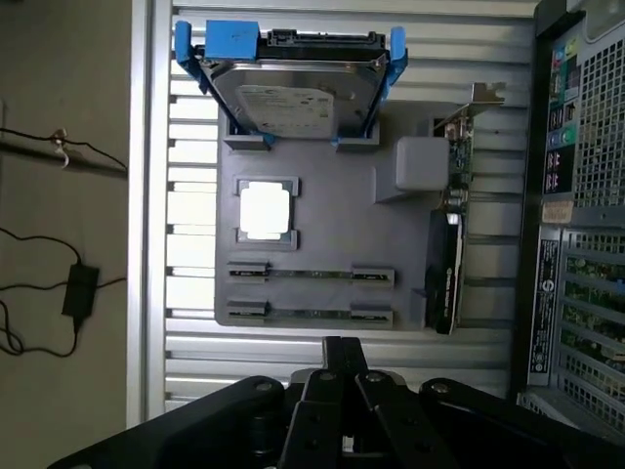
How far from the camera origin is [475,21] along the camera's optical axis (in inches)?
13.66

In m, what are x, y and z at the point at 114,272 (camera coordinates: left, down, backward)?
(0.630, 0.106, -1.222)

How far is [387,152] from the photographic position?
0.344 meters

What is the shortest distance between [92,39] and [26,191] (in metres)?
0.531

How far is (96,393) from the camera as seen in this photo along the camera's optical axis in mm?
1252

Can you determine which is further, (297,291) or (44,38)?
(44,38)

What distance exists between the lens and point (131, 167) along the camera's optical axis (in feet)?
1.169

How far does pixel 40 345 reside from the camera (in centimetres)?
125.0

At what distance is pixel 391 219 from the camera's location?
13.62 inches

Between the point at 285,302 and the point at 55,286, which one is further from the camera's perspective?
the point at 55,286

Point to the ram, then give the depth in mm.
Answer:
(310,314), 353 mm

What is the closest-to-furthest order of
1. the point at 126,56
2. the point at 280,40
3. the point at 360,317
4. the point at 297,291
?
the point at 280,40 < the point at 360,317 < the point at 297,291 < the point at 126,56

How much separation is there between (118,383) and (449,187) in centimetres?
131.4

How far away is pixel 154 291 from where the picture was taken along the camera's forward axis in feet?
1.187

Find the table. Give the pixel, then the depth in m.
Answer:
[187,353], 0.369 m

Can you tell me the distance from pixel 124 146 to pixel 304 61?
120.9cm

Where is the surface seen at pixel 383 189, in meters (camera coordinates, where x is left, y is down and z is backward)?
(-0.056, -0.039, -0.300)

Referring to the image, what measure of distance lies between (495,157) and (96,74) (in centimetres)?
130.8

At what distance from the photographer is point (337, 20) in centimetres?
35.1
